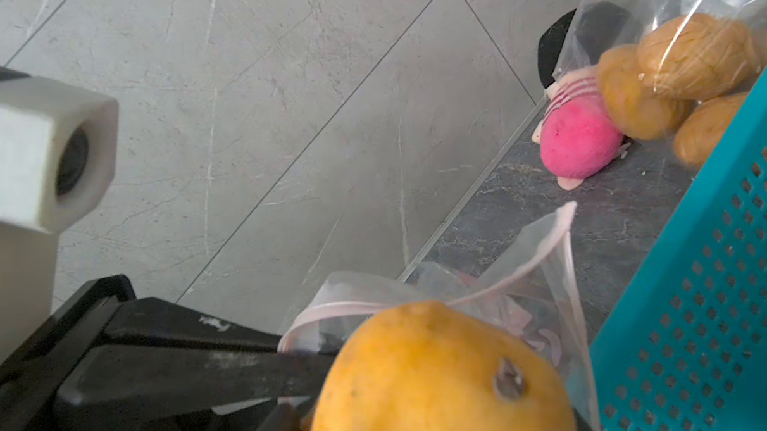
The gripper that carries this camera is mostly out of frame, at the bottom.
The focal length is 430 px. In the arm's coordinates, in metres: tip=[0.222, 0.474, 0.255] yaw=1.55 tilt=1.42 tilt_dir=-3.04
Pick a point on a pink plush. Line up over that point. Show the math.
Pink plush: at (578, 136)
Where the gripper would land: (434, 423)
Offset right in the image ≈ 0.034 m
Offset up in the image ≈ 0.289 m
Image right, in the arm's axes = (cos(yaw), sin(yaw)) = (cos(1.55), sin(1.55)) = (0.021, 1.000)
Image up, in the arm's axes = (-sin(yaw), cos(yaw)) = (-1.000, 0.021)
Move = offset right * image right + offset up * image up = 0.034 * (0.021, 1.000) + 0.289 * (-1.000, 0.021) = (-0.288, 0.040) m
Target = tip + move = (0.222, 0.474) + (-0.288, 0.040) = (-0.066, 0.514) m
Length of the move = sqrt((-0.288)^2 + 0.040^2) = 0.291 m
Already lined up (within 0.02 m)? 0.291 >= 0.02, so no
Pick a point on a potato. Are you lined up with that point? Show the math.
Potato: at (696, 54)
Where the gripper would land: (434, 423)
Offset right in the image ≈ 0.127 m
Offset up in the image ≈ 0.224 m
Image right, in the arm's axes = (cos(yaw), sin(yaw)) = (cos(1.55), sin(1.55)) = (0.021, 1.000)
Image up, in the arm's axes = (-sin(yaw), cos(yaw)) = (-1.000, 0.021)
Move = offset right * image right + offset up * image up = 0.127 * (0.021, 1.000) + 0.224 * (-1.000, 0.021) = (-0.221, 0.132) m
Target = tip + move = (0.222, 0.474) + (-0.221, 0.132) = (0.001, 0.606) m
Length of the move = sqrt((-0.221)^2 + 0.132^2) = 0.257 m
Lined up (within 0.02 m)? 0.257 >= 0.02, so no
